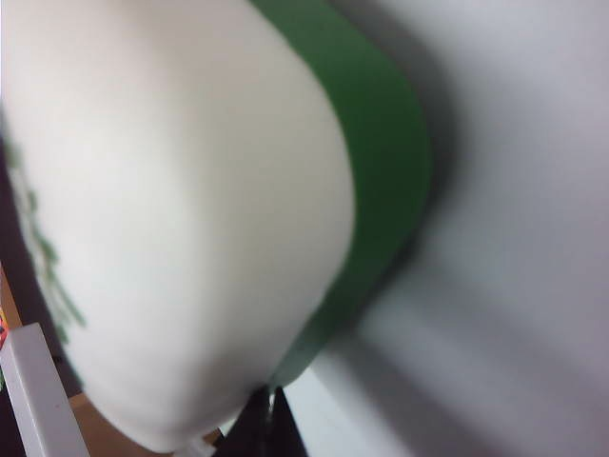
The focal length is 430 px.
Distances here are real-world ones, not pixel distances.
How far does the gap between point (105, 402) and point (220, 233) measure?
0.053 metres

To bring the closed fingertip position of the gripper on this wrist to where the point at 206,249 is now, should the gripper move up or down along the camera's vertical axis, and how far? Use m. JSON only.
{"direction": "up", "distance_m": 0.034}

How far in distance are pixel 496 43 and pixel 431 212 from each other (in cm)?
3.3

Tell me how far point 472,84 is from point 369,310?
0.059 meters

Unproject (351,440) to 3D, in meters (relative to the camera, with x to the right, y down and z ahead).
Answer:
(0.013, 0.065, 0.132)

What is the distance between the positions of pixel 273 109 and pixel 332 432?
0.112 m

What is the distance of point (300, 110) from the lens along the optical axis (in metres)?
0.069

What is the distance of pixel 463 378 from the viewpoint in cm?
9.3

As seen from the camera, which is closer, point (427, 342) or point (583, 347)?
point (583, 347)

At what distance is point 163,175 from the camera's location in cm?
6.2

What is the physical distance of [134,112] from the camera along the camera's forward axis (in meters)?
0.062

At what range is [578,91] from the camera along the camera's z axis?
6.4 cm

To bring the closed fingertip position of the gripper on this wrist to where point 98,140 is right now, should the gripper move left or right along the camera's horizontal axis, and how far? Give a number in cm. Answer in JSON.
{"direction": "left", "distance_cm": 2.2}

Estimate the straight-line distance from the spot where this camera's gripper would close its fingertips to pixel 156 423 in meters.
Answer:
0.024

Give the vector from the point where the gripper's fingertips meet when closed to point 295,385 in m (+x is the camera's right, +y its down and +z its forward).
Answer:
(0.004, 0.018, 0.056)

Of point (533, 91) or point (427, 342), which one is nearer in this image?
point (533, 91)

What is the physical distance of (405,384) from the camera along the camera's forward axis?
0.107 metres

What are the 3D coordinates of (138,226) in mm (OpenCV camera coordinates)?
(-25, 0, 64)

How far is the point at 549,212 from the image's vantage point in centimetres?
7.1

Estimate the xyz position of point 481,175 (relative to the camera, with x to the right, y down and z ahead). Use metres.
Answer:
(0.031, -0.009, 0.078)

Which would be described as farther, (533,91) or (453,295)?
(453,295)

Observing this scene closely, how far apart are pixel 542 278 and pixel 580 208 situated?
0.014 meters

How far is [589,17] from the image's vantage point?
0.060 meters

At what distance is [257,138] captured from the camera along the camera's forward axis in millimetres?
66
